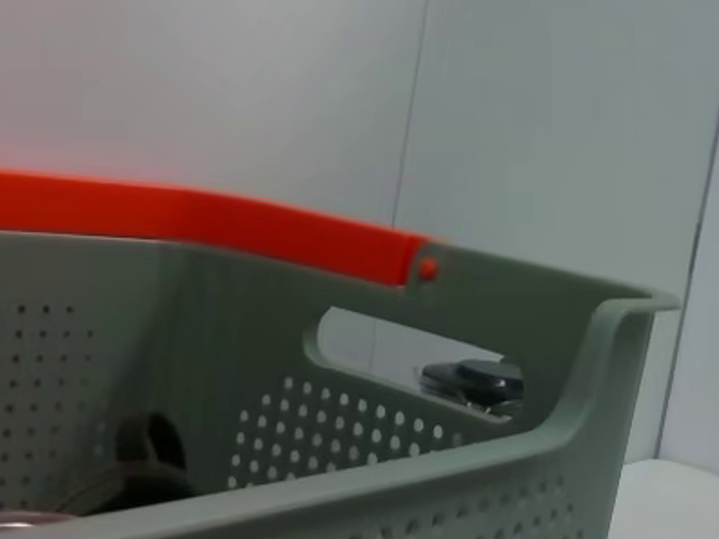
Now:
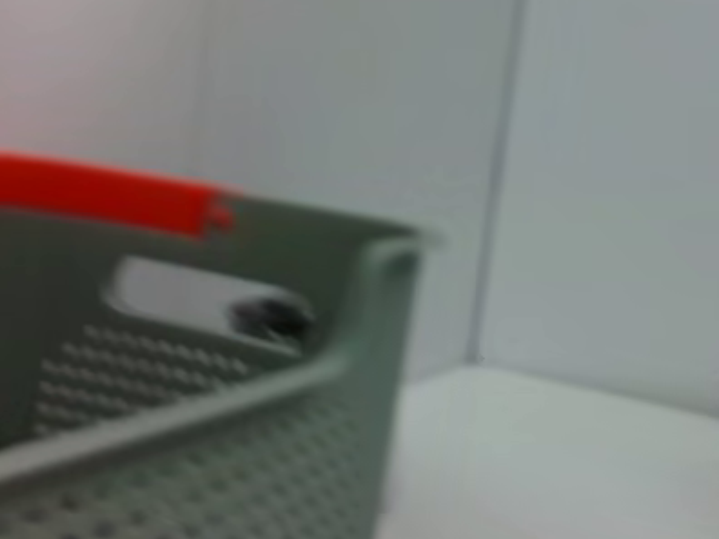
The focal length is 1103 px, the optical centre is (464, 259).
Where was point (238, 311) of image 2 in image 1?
[434, 375]
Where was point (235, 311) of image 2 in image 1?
[430, 375]
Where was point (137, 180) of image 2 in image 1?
[346, 228]
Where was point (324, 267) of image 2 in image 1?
[539, 328]
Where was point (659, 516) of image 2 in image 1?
out of view
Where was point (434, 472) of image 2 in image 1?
out of view
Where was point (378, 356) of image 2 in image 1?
[603, 429]
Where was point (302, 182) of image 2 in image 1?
[503, 247]
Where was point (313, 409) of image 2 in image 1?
[532, 482]
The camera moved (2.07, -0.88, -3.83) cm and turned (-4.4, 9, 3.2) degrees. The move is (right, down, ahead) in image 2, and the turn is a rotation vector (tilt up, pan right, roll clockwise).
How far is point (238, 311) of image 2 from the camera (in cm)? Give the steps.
Same point in image 1: (434, 375)
Lens distortion: small
Corrected for the turn = (434, 375) rotated by (4.4, -9, -3.2) degrees = (263, 297)
Disparity in x = 263 - 238 = 25 px
Pixels from centre = 263 - 464 = -201 px
Depth = (focal length * move right - pixels from centre * move ahead) / disparity = (1103 * 2.07 - (-201) * (-3.83)) / 25 = (2283.21 - 769.83) / 25 = 1513.38 / 25 = 60.5 cm
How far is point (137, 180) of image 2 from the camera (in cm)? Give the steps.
Same point in image 1: (346, 228)
Lens distortion: small
Corrected for the turn = (346, 228) rotated by (4.4, -9, -3.2) degrees = (161, 152)
Disparity in y = 152 - 180 = -28 px
Pixels from centre = 152 - 259 = -107 px
Depth = (focal length * move down - pixels from centre * move ahead) / disparity = (1103 * (-0.88) - (-107) * (-3.83)) / (-28) = (-970.64 - 409.81) / (-28) = -1380.45 / (-28) = 49.3 cm
